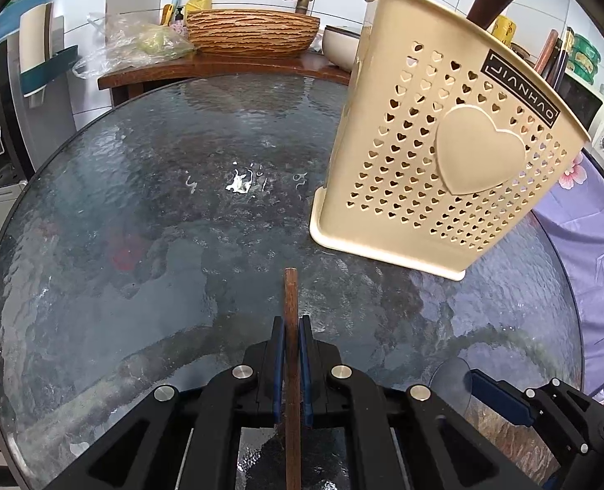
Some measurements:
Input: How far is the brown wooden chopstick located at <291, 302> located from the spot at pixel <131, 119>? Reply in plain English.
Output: The estimated distance from the spot at pixel <131, 119> to the brown wooden chopstick located at <291, 302> is 315 millimeters.
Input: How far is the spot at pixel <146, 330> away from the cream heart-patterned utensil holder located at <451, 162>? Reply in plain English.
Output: In the real scene, the spot at pixel <146, 330> and the cream heart-patterned utensil holder located at <451, 162> are separated by 180 millimeters, point to point.
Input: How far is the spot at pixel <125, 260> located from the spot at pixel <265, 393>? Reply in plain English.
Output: The spot at pixel <125, 260> and the spot at pixel <265, 393> sit about 126 millimeters from each other.
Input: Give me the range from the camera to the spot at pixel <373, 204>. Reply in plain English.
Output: In this image, the depth of the spot at pixel <373, 204> is roughly 140 millimeters.
